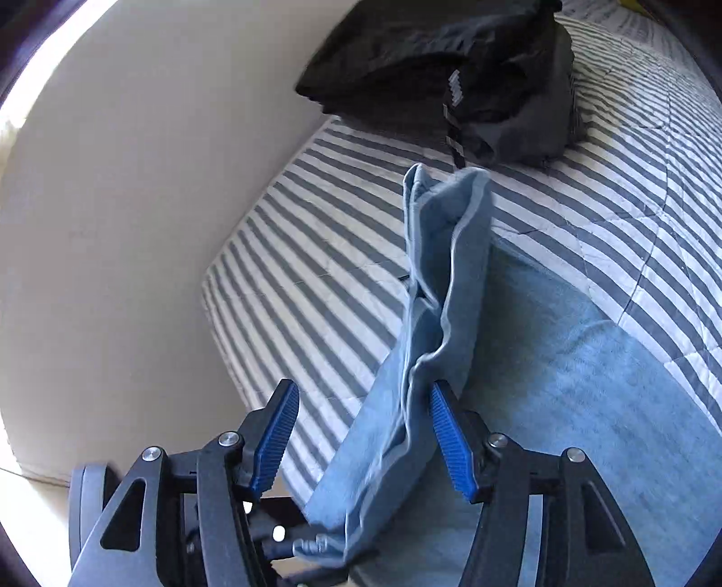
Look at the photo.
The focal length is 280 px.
1. the point at (309, 134) or the point at (502, 187) nearer to camera
the point at (502, 187)
2. How far apart, point to point, are the point at (147, 351) and the point at (502, 187)? No need to be exact.
roughly 57 centimeters
3. Give me the depth of the point at (344, 415). No need to be exact.
roughly 20 centimeters
4. Depth check: which is nearer the camera, the point at (566, 242) or the point at (153, 386)?
the point at (566, 242)
